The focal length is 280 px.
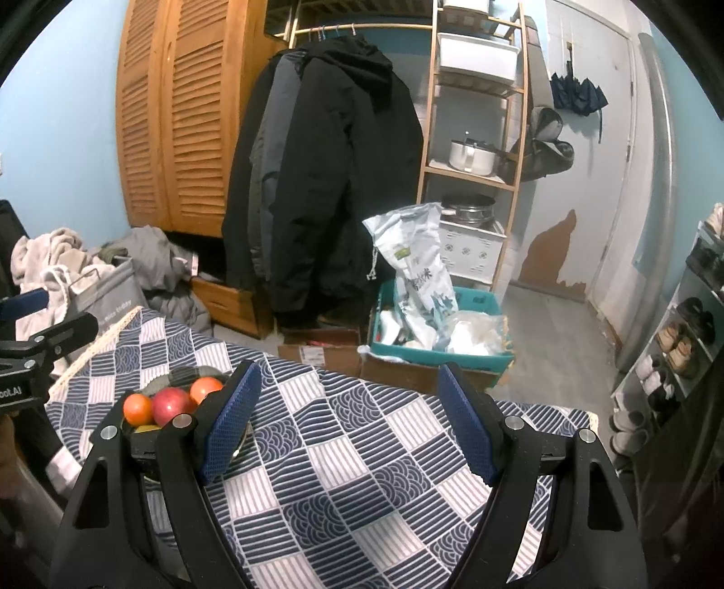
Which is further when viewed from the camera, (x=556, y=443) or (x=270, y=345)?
(x=270, y=345)

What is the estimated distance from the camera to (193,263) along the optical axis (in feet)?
3.385

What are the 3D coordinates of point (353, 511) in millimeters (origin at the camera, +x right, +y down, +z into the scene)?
(4, 303, 302)

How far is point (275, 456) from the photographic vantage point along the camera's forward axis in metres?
0.352

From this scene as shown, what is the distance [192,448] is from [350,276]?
0.696 m

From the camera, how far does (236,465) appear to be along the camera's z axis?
339 mm

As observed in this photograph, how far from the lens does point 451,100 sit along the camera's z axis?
808mm

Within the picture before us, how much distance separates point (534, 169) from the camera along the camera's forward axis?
26.31 inches

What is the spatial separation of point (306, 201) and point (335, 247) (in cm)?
17.4

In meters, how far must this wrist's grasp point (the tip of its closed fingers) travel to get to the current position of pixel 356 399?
0.359

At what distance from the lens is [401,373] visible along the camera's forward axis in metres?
0.645

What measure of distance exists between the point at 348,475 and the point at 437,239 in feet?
1.897

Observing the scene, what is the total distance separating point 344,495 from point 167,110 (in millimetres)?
1153

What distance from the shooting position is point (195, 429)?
7.0 cm

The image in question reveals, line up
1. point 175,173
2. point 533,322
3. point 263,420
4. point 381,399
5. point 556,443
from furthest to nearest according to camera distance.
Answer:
point 533,322 > point 175,173 > point 381,399 > point 263,420 > point 556,443

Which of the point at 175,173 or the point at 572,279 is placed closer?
the point at 175,173

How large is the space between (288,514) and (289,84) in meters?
0.873

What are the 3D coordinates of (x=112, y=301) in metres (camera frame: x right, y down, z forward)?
(-0.634, 0.024, 0.547)

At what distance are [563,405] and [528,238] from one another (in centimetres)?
100.2

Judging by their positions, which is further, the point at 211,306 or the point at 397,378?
the point at 211,306

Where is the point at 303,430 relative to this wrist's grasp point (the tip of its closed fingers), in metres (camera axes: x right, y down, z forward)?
(-0.072, 0.171, 0.255)

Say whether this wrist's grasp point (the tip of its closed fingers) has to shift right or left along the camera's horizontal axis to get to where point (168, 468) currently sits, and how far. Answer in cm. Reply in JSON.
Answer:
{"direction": "left", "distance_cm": 5.0}

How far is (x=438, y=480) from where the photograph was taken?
13.59 inches

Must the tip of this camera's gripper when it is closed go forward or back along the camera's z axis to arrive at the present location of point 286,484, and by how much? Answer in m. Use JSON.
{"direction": "forward", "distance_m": 0.185}

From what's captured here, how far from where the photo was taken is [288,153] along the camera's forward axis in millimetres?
584

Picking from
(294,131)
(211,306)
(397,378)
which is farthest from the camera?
(211,306)

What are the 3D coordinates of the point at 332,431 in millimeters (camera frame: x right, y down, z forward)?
(-28, 219, 405)
